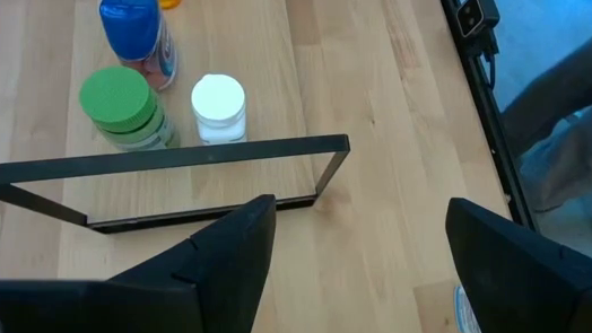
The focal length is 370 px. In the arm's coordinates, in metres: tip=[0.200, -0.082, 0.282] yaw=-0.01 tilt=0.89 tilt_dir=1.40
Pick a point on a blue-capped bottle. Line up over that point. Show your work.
Blue-capped bottle: at (131, 17)
Going straight down, the gripper lands at: (284, 316)
Gap right in the picture ≈ -0.142 m
Gap up in the picture ≈ 0.189 m
Picture right, in the arm's axes = (cos(yaw), sin(yaw)) = (cos(-0.01), sin(-0.01)) = (1.000, -0.010)
Picture up, in the arm's axes = (-sin(yaw), cos(yaw)) = (0.010, 1.000)
Move = gap right × picture right + gap up × picture up = -0.142 × (1.000, -0.010) + 0.189 × (0.010, 1.000) = (-0.140, 0.190) m
Target = tip + move = (0.200, -0.082) + (-0.140, 0.190) = (0.060, 0.108) m
Distance to move = √((-0.140)² + 0.190²) = 0.236 m
Already lined up (within 0.02 m)? 0.236 ≥ 0.02, so no
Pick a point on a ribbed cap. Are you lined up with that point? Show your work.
Ribbed cap: at (119, 101)
Going straight down, the gripper lands at: (284, 316)
Gap right in the picture ≈ -0.133 m
Gap up in the picture ≈ 0.117 m
Picture right, in the arm's axes = (cos(yaw), sin(yaw)) = (cos(-0.01), sin(-0.01)) = (1.000, -0.010)
Picture up, in the arm's axes = (-sin(yaw), cos(yaw)) = (0.010, 1.000)
Move = gap right × picture right + gap up × picture up = -0.133 × (1.000, -0.010) + 0.117 × (0.010, 1.000) = (-0.132, 0.118) m
Target = tip + move = (0.200, -0.082) + (-0.132, 0.118) = (0.068, 0.036) m
Distance to move = √((-0.132)² + 0.118²) = 0.177 m
Lined up (within 0.02 m)? 0.177 ≥ 0.02, so no
